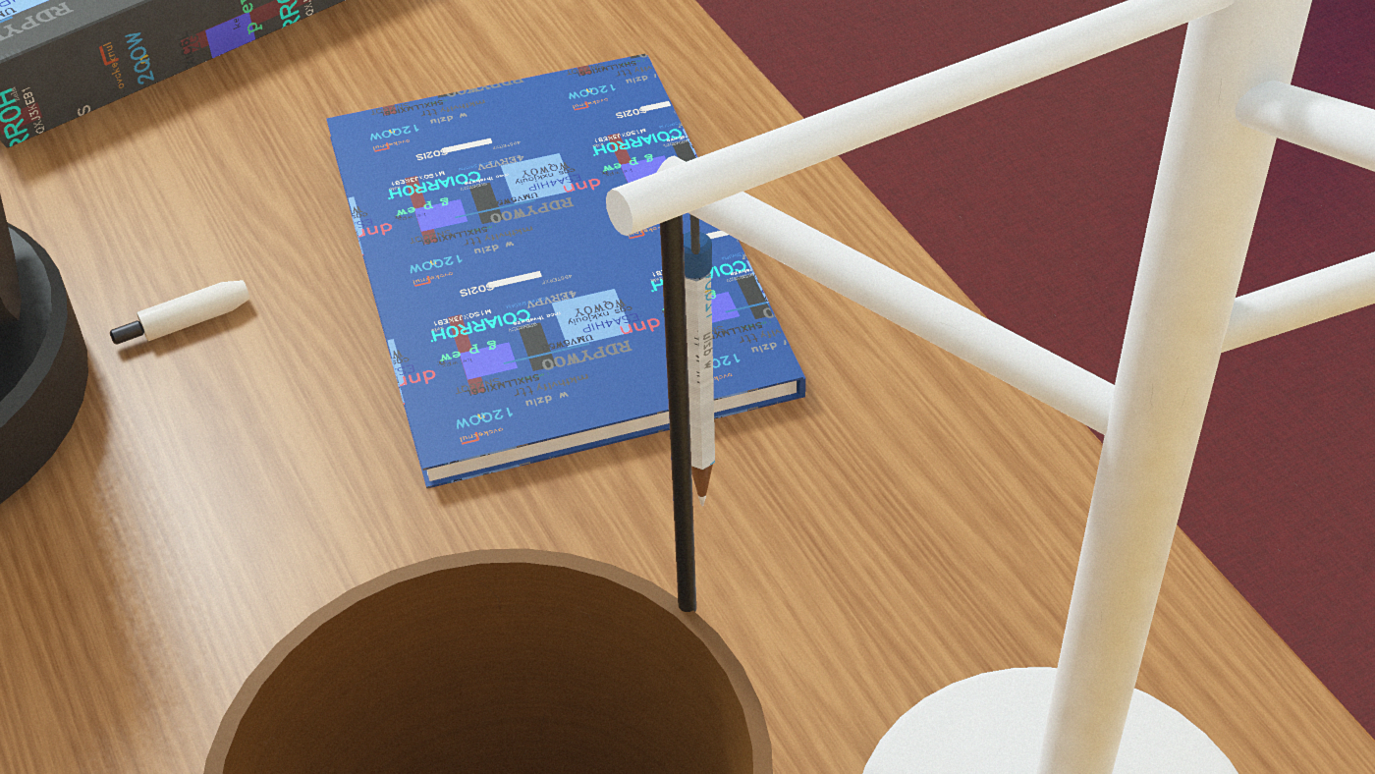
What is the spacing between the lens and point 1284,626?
1698 millimetres

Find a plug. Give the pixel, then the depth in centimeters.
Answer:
(184,311), 64.5 centimeters

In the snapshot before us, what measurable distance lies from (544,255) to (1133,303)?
0.336m

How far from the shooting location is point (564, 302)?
0.642 metres

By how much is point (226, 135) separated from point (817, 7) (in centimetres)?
173.5

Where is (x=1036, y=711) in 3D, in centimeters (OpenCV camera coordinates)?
(9.7, 9.0, 51.8)

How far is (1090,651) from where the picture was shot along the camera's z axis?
420 millimetres

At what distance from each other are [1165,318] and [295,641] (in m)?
0.167

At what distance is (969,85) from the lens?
0.266 meters

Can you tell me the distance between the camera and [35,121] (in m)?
0.724

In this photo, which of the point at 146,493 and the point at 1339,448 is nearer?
the point at 146,493

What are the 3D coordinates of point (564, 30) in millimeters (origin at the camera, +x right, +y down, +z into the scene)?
(-51, -147, 768)

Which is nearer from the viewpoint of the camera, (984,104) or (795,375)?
(795,375)

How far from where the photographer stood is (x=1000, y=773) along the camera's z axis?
504 millimetres

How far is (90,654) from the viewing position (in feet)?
1.826

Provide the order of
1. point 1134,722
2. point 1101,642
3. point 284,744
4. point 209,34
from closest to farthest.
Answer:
point 284,744 < point 1101,642 < point 1134,722 < point 209,34

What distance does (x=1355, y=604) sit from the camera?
1.713 meters

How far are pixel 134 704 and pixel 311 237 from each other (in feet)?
0.672
